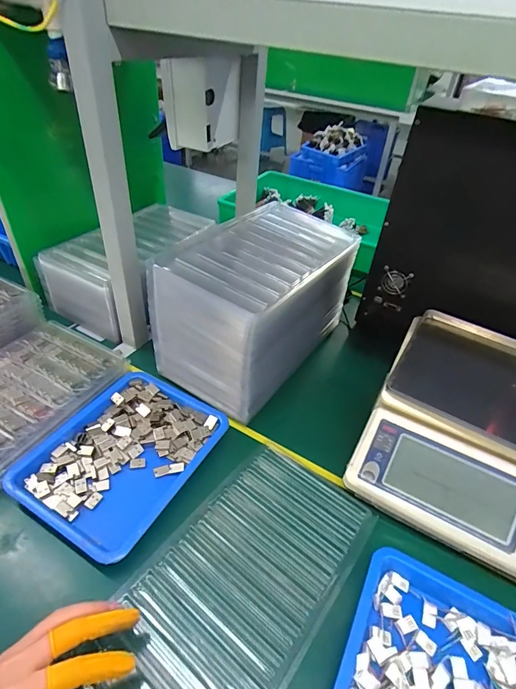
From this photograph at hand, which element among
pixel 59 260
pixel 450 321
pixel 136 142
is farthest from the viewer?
pixel 136 142

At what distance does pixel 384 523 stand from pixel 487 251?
16.92 inches

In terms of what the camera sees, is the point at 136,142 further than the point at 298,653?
Yes

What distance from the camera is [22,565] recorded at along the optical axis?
39.7 centimetres

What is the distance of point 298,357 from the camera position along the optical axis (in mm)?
593

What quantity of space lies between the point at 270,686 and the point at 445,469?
0.274m

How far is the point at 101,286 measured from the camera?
0.589 m

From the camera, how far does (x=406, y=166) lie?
0.541 meters

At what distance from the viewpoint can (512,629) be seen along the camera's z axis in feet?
1.189

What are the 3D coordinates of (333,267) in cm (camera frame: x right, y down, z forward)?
(10.7, -10.9, 55.5)

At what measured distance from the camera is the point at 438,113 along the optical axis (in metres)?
0.490

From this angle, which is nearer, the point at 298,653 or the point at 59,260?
the point at 298,653

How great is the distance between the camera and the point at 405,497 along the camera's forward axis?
17.22 inches

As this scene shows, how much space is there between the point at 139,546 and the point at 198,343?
0.245 metres

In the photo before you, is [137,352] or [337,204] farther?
[337,204]

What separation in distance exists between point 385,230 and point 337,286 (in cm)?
10.9

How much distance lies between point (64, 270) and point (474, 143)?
62.9 centimetres

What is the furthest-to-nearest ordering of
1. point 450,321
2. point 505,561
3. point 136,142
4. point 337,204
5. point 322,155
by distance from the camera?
point 322,155, point 337,204, point 136,142, point 450,321, point 505,561

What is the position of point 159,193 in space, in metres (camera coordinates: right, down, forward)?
(-0.290, -0.443, 1.146)

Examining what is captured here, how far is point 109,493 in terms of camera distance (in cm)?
45.1

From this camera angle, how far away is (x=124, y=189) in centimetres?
51.4

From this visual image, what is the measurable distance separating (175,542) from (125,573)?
54mm

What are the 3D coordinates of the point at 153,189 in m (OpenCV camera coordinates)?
(-0.299, -0.444, 1.119)
